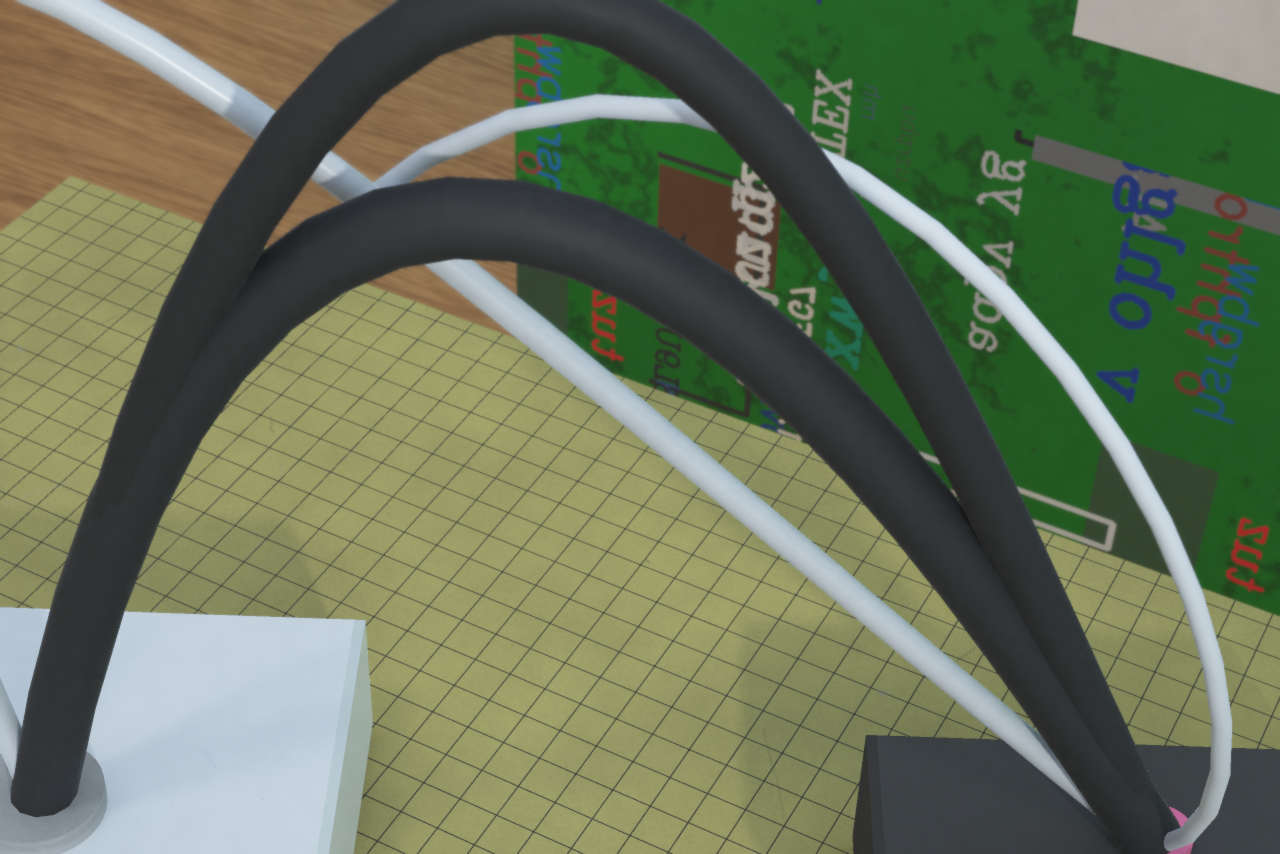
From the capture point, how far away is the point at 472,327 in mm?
627

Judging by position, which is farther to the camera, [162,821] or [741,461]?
[741,461]

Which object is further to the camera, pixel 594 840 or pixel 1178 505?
pixel 1178 505

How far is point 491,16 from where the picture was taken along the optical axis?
0.315 metres

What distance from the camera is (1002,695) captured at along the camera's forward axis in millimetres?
532

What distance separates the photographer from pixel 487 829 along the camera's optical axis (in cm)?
49.9

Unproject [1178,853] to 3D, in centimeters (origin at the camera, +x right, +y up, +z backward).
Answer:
(10.3, -8.1, -44.7)

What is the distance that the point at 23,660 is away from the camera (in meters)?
0.483

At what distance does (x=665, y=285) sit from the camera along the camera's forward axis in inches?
13.75

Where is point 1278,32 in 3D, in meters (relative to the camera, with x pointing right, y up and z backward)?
(0.209, 0.129, -0.767)

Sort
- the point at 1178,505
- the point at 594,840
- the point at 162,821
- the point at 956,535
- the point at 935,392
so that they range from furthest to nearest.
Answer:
the point at 1178,505, the point at 594,840, the point at 162,821, the point at 956,535, the point at 935,392

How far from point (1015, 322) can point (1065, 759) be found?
0.369 feet

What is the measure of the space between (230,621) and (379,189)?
17.1 centimetres

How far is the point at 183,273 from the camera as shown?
0.353 meters

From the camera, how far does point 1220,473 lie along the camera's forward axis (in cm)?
88.4

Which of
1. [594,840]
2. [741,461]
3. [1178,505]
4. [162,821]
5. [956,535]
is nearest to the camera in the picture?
[956,535]

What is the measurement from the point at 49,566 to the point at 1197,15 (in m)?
0.429

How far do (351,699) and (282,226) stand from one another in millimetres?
1296

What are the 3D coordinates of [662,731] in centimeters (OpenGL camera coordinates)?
(0.5, -6.8, -52.1)

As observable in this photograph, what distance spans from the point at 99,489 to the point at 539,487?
20.5 cm

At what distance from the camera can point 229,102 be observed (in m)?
0.356

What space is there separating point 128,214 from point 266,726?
23.6cm

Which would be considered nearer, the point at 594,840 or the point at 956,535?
the point at 956,535
